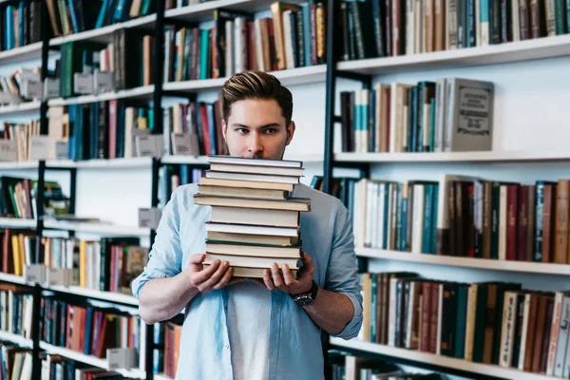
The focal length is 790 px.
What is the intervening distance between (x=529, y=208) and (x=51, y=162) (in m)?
2.87

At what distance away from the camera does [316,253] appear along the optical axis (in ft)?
5.64

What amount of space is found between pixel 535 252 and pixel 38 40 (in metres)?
3.22

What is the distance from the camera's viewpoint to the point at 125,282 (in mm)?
3908

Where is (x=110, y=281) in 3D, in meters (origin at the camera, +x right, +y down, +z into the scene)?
(-0.88, 0.46, 4.00)

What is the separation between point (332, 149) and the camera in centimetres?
300

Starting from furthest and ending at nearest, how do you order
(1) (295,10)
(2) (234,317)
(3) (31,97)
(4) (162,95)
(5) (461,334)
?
(3) (31,97) → (4) (162,95) → (1) (295,10) → (5) (461,334) → (2) (234,317)

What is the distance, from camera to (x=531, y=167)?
2.65 meters

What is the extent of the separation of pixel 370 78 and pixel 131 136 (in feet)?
4.33

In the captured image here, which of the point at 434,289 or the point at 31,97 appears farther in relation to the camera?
the point at 31,97

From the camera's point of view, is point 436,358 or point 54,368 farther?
point 54,368

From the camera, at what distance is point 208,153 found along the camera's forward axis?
3.58 meters

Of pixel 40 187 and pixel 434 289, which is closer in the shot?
pixel 434 289

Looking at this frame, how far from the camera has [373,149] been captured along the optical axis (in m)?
2.87

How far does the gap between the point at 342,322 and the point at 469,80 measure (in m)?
1.26

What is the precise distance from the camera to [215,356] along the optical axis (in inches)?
63.6

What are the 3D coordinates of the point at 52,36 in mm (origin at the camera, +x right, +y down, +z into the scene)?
(-1323, -874, 4504)

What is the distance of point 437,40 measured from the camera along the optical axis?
2.67m

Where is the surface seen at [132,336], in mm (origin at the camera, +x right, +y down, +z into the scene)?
(-748, 720, 3879)

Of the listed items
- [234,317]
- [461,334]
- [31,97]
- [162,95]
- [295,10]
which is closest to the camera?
[234,317]

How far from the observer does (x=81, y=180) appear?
468 centimetres

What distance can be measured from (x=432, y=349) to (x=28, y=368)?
2590 millimetres

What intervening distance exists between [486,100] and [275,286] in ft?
4.86
